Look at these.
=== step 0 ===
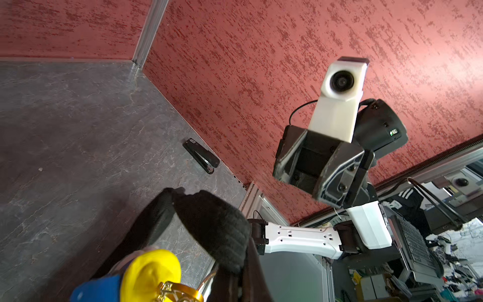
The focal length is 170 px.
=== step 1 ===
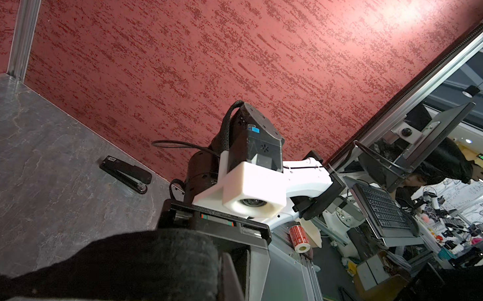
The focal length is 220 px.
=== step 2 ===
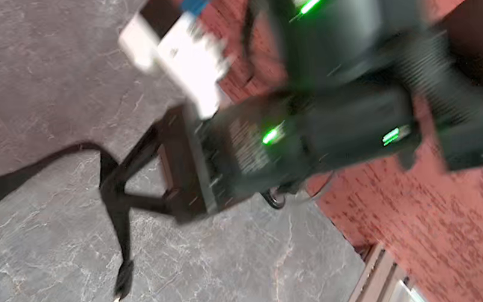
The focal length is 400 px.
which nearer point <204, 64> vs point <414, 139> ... point <414, 139>
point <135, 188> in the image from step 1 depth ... 25.3 inches
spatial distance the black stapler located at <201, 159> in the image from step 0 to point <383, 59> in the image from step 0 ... 25.3 inches
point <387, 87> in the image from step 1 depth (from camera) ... 26.6 inches
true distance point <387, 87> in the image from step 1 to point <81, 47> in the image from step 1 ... 36.0 inches
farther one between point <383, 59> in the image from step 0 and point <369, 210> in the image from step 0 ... point <383, 59> in the image from step 0
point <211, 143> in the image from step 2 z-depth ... 9.8 inches
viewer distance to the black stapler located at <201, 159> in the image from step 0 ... 25.3 inches
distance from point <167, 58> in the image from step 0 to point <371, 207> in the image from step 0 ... 32.6 inches
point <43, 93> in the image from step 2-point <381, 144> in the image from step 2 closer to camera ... point <381, 144> in the image from step 2
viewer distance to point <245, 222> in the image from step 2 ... 24.5 inches
